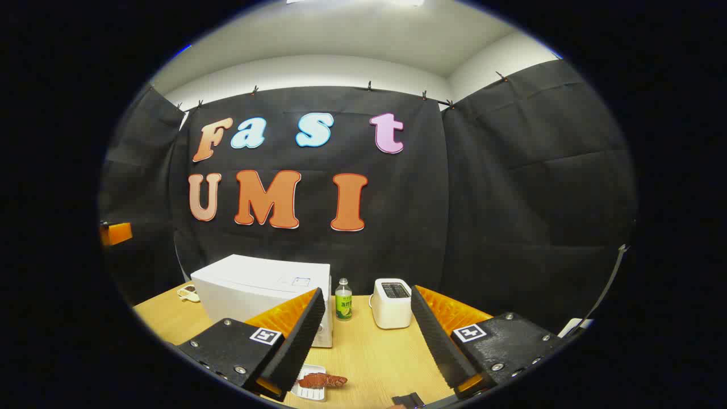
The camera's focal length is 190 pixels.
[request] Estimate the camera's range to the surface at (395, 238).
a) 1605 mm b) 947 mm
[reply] b
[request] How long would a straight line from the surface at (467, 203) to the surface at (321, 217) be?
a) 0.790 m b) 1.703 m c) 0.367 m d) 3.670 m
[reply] a
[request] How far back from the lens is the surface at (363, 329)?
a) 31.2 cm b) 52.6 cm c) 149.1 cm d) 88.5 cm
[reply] b
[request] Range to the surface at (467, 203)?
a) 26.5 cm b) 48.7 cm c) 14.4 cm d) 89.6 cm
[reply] d
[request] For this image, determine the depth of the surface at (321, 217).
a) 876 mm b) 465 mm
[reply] a
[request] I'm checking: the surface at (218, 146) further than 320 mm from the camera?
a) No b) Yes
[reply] b
